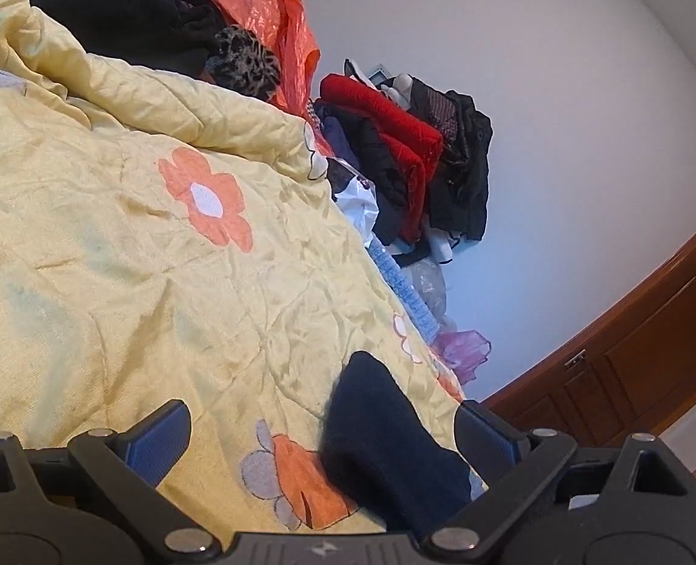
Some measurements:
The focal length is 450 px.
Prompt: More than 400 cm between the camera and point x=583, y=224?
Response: no

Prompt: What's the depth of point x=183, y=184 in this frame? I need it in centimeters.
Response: I'd say 29.6 cm.

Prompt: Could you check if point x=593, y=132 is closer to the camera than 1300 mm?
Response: no

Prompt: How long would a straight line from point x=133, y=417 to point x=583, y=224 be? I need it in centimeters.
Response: Close to 250.9 cm.

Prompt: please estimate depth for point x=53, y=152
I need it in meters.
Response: About 0.169 m from the camera.

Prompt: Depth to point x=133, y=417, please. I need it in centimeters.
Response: 13.0 cm from the camera.

